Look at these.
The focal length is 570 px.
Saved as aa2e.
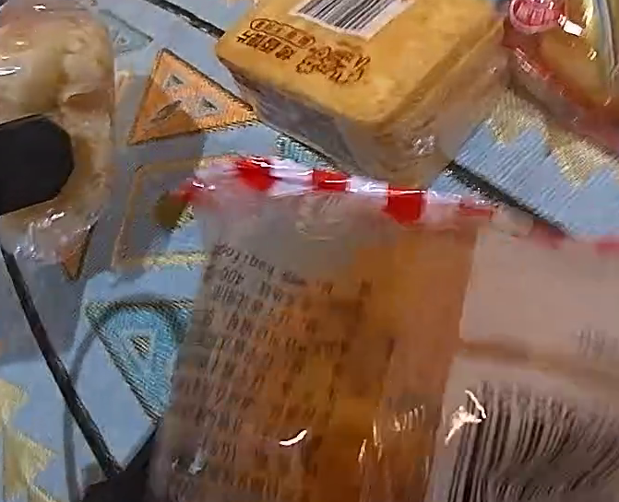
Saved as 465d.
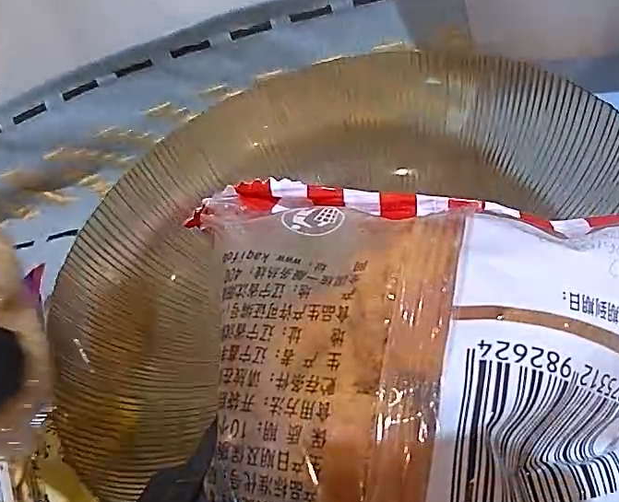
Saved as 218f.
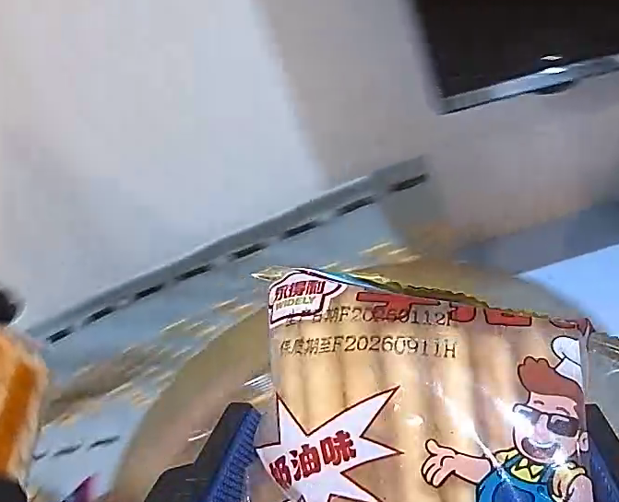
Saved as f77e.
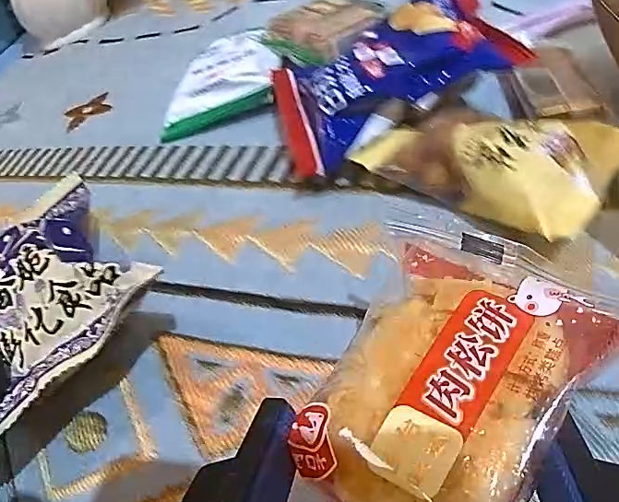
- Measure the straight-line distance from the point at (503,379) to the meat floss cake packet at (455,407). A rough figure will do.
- 11 millimetres
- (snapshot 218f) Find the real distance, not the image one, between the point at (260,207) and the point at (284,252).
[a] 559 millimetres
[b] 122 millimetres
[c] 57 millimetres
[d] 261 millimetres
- c
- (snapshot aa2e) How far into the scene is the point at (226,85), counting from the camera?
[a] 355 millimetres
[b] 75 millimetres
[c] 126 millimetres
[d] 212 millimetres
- d
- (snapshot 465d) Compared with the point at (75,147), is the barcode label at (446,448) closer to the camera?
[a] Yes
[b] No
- a
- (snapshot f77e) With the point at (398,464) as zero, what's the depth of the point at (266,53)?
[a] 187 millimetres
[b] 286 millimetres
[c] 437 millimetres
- a
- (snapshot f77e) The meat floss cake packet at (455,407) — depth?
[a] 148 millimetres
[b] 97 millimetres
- b
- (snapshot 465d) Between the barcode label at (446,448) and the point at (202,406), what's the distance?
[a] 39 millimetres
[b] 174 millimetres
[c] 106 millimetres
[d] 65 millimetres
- b
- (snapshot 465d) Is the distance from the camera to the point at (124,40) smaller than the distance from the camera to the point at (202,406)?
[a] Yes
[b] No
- b
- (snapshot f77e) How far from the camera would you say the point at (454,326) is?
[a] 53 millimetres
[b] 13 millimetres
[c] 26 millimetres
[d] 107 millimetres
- d
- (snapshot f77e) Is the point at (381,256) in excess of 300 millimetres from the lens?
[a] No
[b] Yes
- a
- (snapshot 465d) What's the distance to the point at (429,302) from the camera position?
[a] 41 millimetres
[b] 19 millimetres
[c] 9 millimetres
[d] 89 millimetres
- d
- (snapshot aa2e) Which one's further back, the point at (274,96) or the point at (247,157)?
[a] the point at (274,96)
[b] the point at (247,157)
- b
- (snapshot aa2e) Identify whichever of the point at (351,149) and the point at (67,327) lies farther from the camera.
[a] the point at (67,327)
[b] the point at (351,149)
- a
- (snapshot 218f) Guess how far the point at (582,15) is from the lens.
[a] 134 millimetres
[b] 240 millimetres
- b
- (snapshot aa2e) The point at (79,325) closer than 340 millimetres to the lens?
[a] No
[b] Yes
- b
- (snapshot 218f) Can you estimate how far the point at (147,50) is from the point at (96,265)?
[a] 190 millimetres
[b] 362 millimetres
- a
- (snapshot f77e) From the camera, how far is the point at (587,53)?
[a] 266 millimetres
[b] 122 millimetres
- a
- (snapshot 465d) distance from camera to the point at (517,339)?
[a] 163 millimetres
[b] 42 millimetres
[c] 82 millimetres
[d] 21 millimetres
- c
